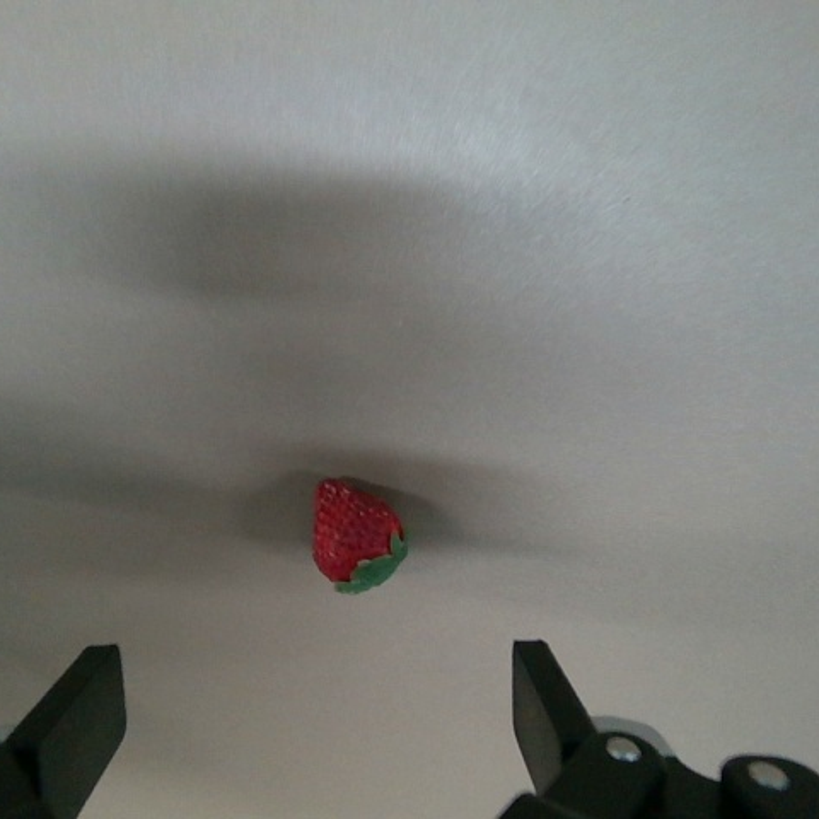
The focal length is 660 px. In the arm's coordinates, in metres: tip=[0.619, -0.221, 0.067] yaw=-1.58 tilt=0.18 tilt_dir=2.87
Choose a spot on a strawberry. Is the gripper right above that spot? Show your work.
Strawberry: at (360, 546)
Going straight down, the gripper lands at: (334, 552)
Gap right in the picture: about 0.008 m
Gap up in the picture: about 0.003 m
Picture right, in the arm's axes = (cos(yaw), sin(yaw)) = (cos(-1.58), sin(-1.58)) = (-0.009, -1.000)
Picture up, in the arm's axes = (-sin(yaw), cos(yaw)) = (1.000, -0.009)
Move = gap right * picture right + gap up * picture up = 0.008 * (-0.009, -1.000) + 0.003 * (1.000, -0.009) = (0.003, -0.008) m
New position = tip + move = (0.619, -0.221) + (0.003, -0.008) = (0.622, -0.229) m
Distance to move = sqrt(0.003^2 + (-0.008)^2) = 0.009 m
Lined up (within 0.02 m)? 0.009 < 0.02, so yes
